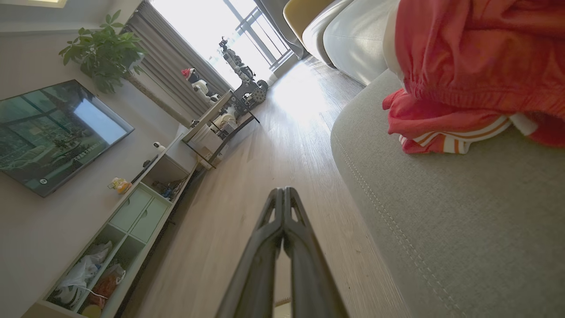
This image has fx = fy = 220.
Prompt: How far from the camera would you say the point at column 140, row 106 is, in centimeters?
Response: 273.9

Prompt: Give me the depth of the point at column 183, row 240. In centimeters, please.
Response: 161.6

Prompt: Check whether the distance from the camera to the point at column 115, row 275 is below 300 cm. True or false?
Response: true

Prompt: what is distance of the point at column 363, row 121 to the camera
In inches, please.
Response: 14.9

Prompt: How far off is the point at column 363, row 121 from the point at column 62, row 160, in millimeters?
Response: 2290

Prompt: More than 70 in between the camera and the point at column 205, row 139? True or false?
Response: true

